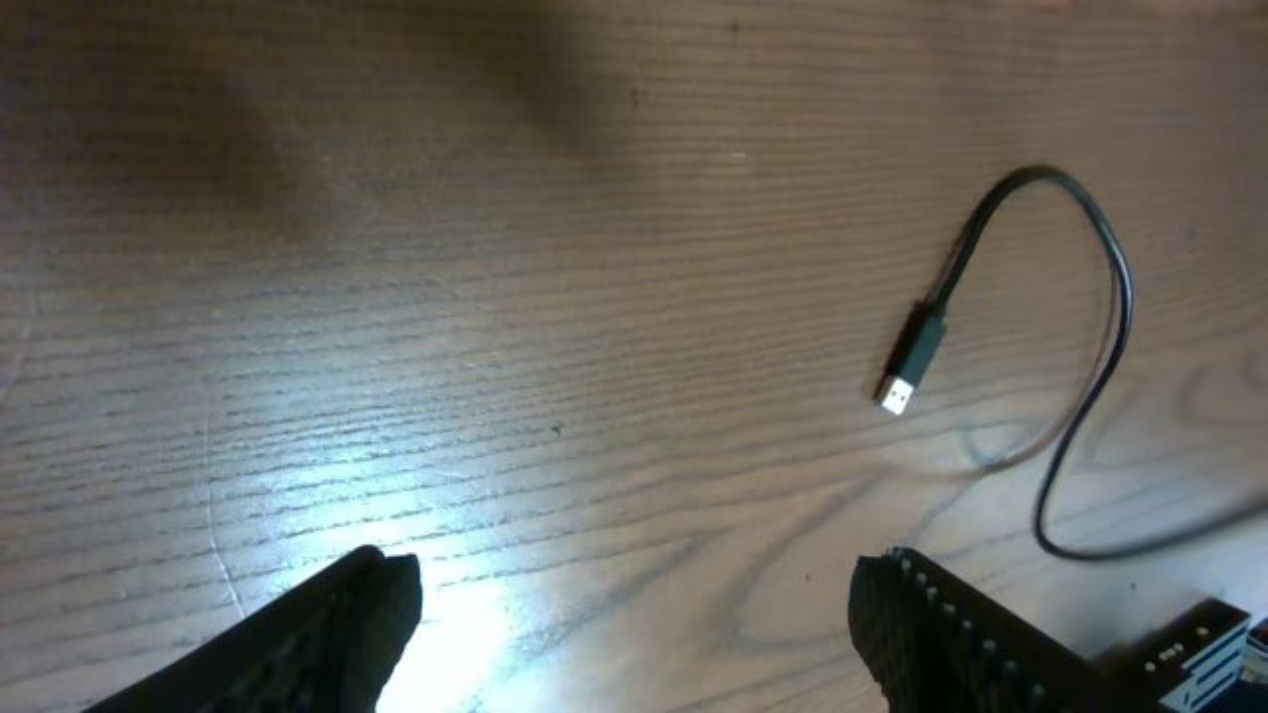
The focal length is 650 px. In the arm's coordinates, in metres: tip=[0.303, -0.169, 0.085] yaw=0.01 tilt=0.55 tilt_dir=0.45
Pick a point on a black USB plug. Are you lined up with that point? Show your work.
Black USB plug: pixel (922, 335)
Spot straight below the gripper: (465, 410)
Gap right in the picture ≈ 0.174 m
Gap up in the picture ≈ 0.007 m
Picture right, in the arm's axes = (cos(yaw), sin(yaw)) = (cos(0.01), sin(0.01)) = (1.000, 0.010)
Picture up, in the arm's axes = (-sin(yaw), cos(yaw)) = (-0.010, 1.000)
Move = gap right × picture right + gap up × picture up = 0.174 × (1.000, 0.010) + 0.007 × (-0.010, 1.000) = (0.174, 0.009) m
Target = tip + move = (0.303, -0.169) + (0.174, 0.009) = (0.477, -0.160) m
Length of the move = √(0.174² + 0.009²) = 0.174 m
Lined up (within 0.02 m)? 0.174 ≥ 0.02, so no
